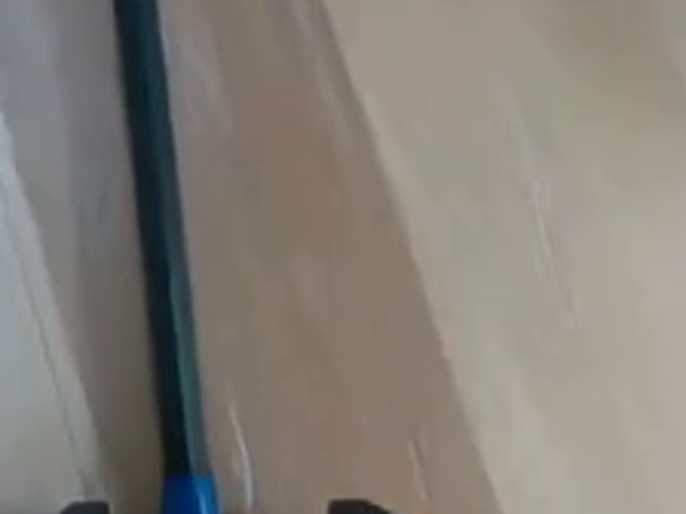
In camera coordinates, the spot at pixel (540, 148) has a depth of 14 centimeters.
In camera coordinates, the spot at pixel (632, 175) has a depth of 14 centimeters.
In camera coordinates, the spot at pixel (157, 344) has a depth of 11 centimeters.
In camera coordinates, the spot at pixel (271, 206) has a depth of 12 centimeters.
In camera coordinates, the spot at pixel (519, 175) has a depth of 14 centimeters.
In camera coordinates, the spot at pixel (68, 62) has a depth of 12 centimeters.
